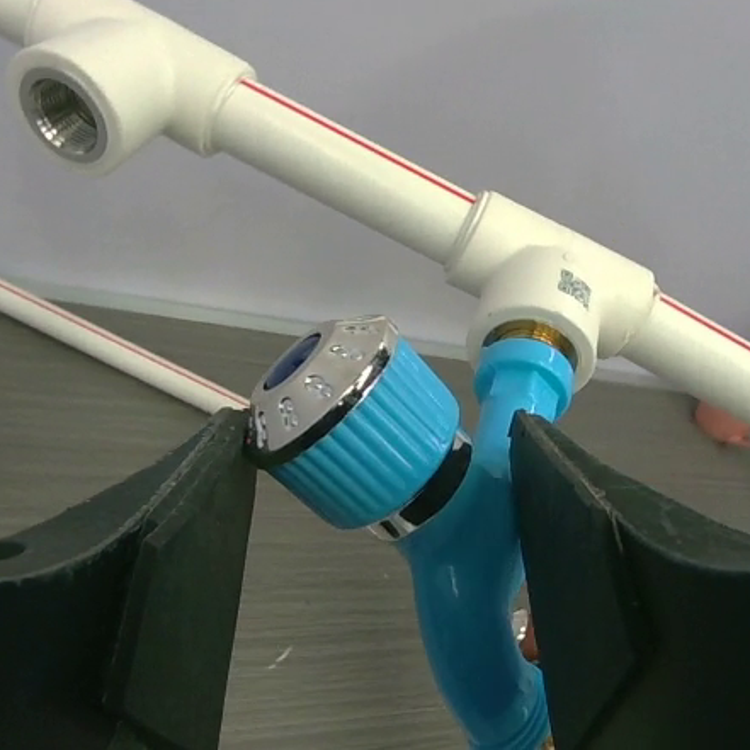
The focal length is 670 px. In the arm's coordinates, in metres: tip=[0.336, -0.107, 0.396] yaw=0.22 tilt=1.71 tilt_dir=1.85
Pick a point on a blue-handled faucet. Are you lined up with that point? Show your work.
Blue-handled faucet: at (354, 419)
Going straight down, the gripper lands at: (384, 427)
Offset right in the picture ≈ -0.013 m
Offset up in the picture ≈ -0.018 m
Picture right, in the arm's axes = (cos(yaw), sin(yaw)) = (cos(0.22), sin(0.22)) = (0.976, 0.218)
Picture up, in the arm's axes = (-sin(yaw), cos(yaw)) = (-0.218, 0.976)
Move = offset right · picture right + offset up · picture up = -0.013 · (0.976, 0.218) + (-0.018) · (-0.218, 0.976) = (-0.009, -0.020) m
New position = tip + move = (0.336, -0.107) + (-0.009, -0.020) = (0.327, -0.127) m
Length of the move = √((-0.009)² + (-0.020)²) = 0.022 m
Lined up (within 0.02 m)? 0.022 ≥ 0.02, so no
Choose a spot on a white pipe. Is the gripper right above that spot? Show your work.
White pipe: at (679, 346)
Going straight down, the gripper lands at: (384, 427)
Offset right in the picture ≈ 0.097 m
Offset up in the picture ≈ 0.059 m
Picture right, in the arm's axes = (cos(yaw), sin(yaw)) = (cos(0.22), sin(0.22)) = (0.976, 0.218)
Picture up, in the arm's axes = (-sin(yaw), cos(yaw)) = (-0.218, 0.976)
Move = offset right · picture right + offset up · picture up = 0.097 · (0.976, 0.218) + 0.059 · (-0.218, 0.976) = (0.082, 0.079) m
New position = tip + move = (0.336, -0.107) + (0.082, 0.079) = (0.418, -0.028) m
Length of the move = √(0.082² + 0.079²) = 0.114 m
Lined up (within 0.02 m)? 0.114 ≥ 0.02, so no
